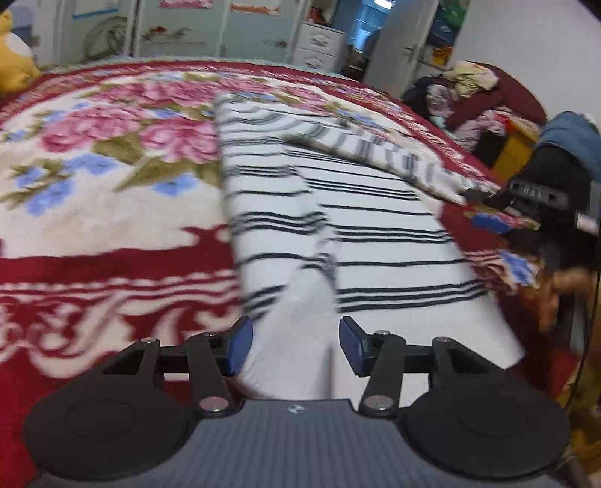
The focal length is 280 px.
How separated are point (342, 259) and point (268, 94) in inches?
25.61

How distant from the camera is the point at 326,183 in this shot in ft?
1.180

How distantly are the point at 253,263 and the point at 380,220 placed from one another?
0.177m

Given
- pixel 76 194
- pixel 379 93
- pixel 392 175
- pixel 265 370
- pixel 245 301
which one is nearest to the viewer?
pixel 265 370

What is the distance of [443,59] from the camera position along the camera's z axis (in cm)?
192.1

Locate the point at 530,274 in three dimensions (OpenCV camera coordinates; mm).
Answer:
(414, 35, 360)

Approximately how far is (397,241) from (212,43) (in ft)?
7.612

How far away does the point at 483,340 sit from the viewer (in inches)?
8.82

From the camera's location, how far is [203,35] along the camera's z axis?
5.305ft

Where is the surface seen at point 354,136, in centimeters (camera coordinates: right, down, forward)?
(12.2, -24.7, 53.6)

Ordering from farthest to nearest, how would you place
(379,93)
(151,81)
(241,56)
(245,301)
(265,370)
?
(241,56) > (379,93) > (151,81) > (245,301) > (265,370)

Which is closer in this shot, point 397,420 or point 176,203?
point 397,420

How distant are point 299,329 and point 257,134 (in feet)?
1.069

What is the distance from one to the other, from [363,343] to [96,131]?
1.774 feet

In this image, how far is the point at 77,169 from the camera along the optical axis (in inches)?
11.52

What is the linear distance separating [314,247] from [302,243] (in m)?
0.012

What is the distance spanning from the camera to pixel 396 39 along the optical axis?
2.198 meters

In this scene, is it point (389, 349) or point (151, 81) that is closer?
point (389, 349)

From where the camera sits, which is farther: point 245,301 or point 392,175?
point 392,175

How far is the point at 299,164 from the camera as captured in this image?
0.383 m

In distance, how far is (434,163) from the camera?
558mm

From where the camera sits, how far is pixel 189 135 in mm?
416

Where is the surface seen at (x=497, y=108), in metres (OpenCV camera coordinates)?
(1.203, -0.874, 1.168)
